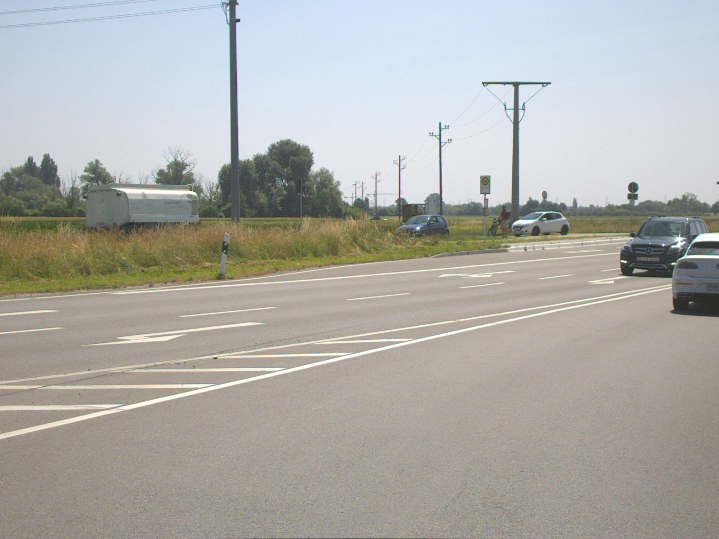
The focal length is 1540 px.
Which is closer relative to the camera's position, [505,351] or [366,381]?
[366,381]

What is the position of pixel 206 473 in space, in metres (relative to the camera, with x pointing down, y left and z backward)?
(1.23, 0.93, -9.36)

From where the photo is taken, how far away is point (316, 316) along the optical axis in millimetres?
23536

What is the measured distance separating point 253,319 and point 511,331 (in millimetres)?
3796

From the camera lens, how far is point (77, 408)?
12.1 metres

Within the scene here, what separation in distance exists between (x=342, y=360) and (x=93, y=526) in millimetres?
9255

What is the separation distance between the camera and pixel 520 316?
25022 millimetres

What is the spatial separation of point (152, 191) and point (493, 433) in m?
55.2

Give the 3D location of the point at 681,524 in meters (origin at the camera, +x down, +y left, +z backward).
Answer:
(1.37, -1.73, -8.32)

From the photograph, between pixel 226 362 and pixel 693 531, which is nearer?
pixel 693 531

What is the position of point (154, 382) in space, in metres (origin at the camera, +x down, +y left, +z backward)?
(1.04, 1.90, -14.26)

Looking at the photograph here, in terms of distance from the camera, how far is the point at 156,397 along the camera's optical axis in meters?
13.0

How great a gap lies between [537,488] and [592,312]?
57.7ft

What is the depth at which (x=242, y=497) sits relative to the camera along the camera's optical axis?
866 centimetres

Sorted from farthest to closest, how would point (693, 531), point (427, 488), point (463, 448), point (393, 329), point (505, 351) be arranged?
point (393, 329) > point (505, 351) > point (463, 448) > point (427, 488) > point (693, 531)

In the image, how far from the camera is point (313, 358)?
1715 centimetres

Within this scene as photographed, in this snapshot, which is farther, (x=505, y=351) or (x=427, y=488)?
(x=505, y=351)

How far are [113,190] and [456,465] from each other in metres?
56.5

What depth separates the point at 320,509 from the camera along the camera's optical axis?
841 centimetres

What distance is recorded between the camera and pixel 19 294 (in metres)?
27.0

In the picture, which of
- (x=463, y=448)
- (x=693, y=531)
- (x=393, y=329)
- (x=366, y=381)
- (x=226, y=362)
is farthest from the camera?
(x=393, y=329)

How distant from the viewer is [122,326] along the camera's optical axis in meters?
20.3

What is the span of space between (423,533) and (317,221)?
5048 centimetres
